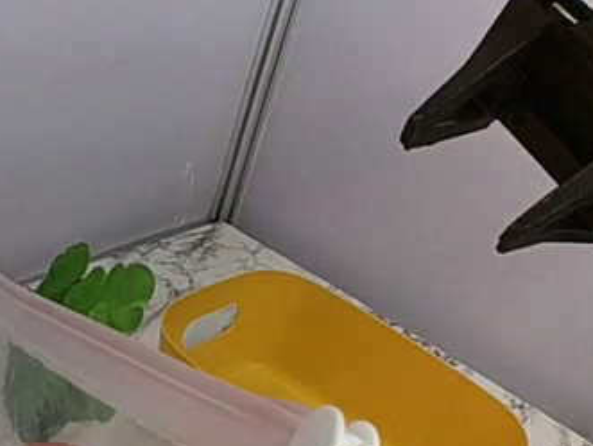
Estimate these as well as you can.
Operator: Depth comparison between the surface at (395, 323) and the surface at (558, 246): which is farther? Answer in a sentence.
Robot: Of the surface at (395, 323) and the surface at (558, 246), the camera is farther from the surface at (395, 323).
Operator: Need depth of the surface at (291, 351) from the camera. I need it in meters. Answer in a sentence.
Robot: The depth at the surface at (291, 351) is 0.626 meters.
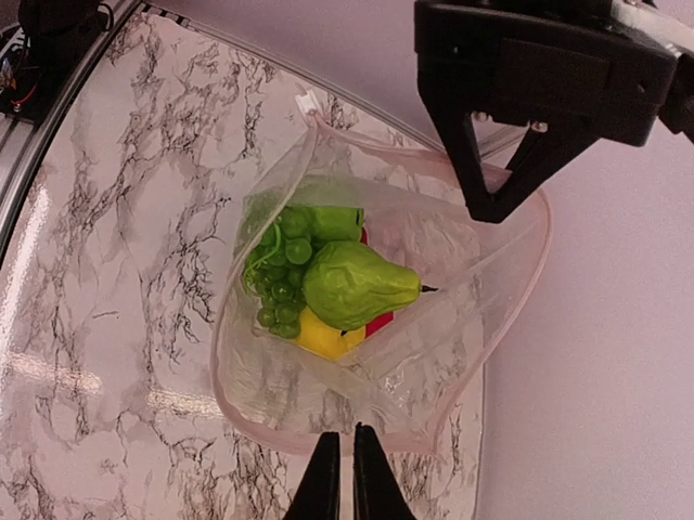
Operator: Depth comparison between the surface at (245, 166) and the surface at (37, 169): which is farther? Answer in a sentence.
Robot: Of the surface at (245, 166) and the surface at (37, 169), the camera is farther from the surface at (245, 166).
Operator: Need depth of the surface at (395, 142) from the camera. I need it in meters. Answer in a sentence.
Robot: The depth at the surface at (395, 142) is 0.628 meters.
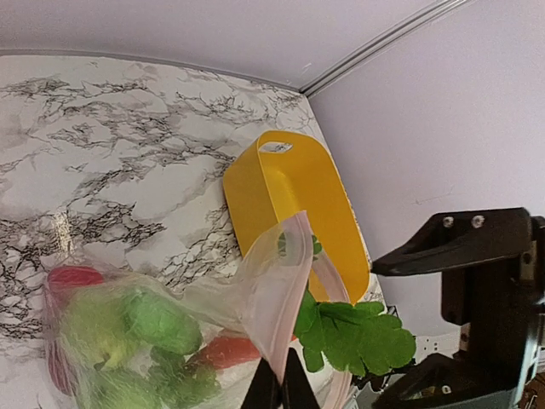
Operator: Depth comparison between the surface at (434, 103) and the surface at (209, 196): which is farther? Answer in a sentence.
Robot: Of the surface at (434, 103) and the surface at (209, 196), the camera is farther from the surface at (434, 103).
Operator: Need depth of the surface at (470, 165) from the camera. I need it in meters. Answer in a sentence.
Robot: The depth at the surface at (470, 165) is 0.608 meters.
